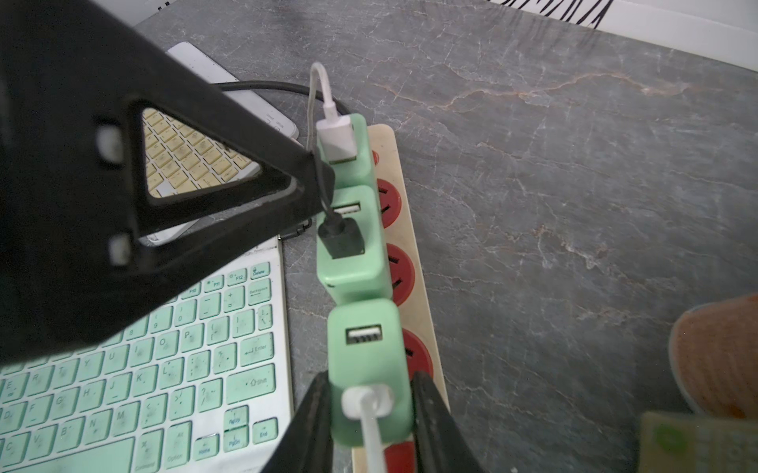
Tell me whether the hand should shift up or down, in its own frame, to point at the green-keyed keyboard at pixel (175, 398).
down
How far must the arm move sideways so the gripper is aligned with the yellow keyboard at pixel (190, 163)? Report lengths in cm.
16.6 cm to the left
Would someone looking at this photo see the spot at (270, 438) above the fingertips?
no
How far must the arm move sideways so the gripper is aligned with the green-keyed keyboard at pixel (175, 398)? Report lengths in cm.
11.6 cm to the left
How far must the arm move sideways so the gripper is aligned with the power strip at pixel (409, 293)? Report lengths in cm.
1.7 cm to the right
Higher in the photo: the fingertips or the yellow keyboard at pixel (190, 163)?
the yellow keyboard at pixel (190, 163)
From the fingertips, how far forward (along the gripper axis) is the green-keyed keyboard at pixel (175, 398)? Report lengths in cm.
approximately 3.6 cm
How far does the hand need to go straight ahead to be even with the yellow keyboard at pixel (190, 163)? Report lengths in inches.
approximately 7.0 in
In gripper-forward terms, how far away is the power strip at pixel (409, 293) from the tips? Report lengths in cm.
approximately 4.1 cm
